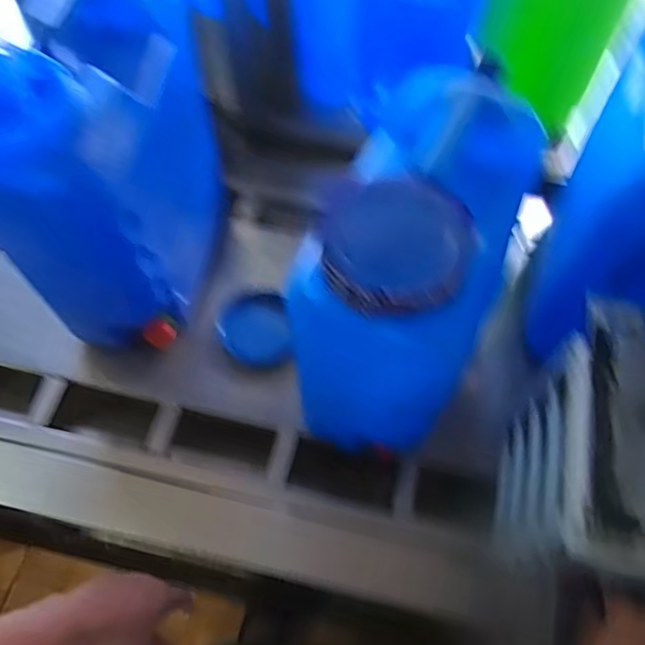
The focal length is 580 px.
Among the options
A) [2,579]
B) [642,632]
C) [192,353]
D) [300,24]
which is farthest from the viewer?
[2,579]

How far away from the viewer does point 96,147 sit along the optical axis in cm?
56.4

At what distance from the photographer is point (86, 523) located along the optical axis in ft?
2.747

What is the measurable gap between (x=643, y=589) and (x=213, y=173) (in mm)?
762

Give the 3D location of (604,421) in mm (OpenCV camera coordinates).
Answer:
(273, 96, 544)

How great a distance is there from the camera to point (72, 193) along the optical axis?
0.582 m

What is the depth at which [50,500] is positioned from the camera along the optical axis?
0.825 meters

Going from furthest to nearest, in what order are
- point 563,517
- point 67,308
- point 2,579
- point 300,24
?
1. point 2,579
2. point 300,24
3. point 67,308
4. point 563,517

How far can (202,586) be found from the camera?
1.403 meters

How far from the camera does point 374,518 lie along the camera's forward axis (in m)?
0.838

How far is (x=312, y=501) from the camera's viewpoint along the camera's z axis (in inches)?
33.75

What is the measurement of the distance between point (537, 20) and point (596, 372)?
21.23 inches

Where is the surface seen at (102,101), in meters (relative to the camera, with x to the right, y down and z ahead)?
(-0.212, -0.214, 0.575)

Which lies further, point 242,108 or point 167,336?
point 242,108

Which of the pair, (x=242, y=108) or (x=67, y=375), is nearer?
(x=67, y=375)

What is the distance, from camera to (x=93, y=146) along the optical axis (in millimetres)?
561

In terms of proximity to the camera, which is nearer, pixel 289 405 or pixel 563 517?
pixel 563 517

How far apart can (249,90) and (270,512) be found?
68.8 centimetres

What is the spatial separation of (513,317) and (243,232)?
478 mm

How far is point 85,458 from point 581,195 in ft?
2.499

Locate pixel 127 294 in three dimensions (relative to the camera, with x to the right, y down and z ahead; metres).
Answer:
(-0.248, -0.035, 0.748)

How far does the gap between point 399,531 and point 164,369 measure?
1.376 feet

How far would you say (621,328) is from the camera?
22.62 inches
